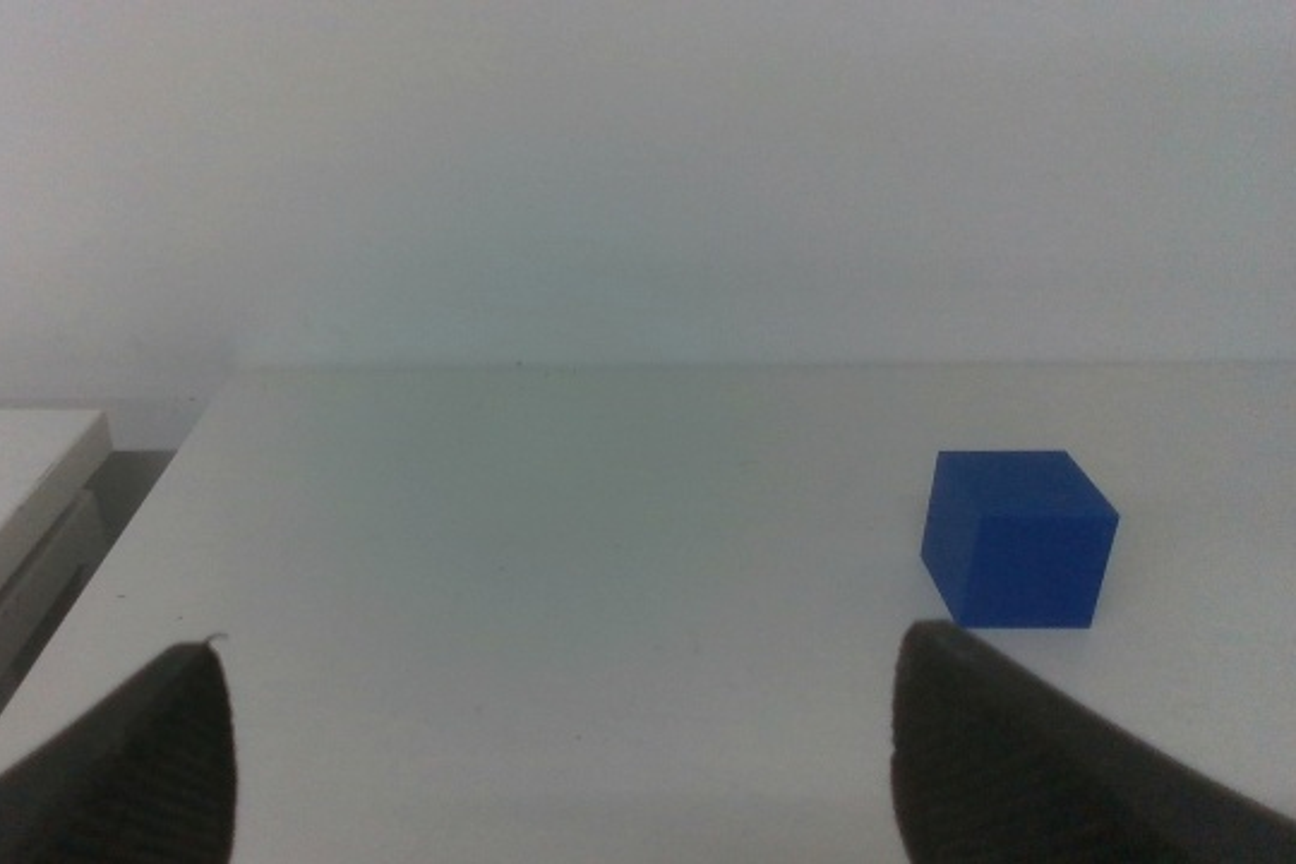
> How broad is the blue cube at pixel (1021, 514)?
approx. 6.8 cm
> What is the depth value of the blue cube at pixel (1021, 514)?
approx. 39.1 cm
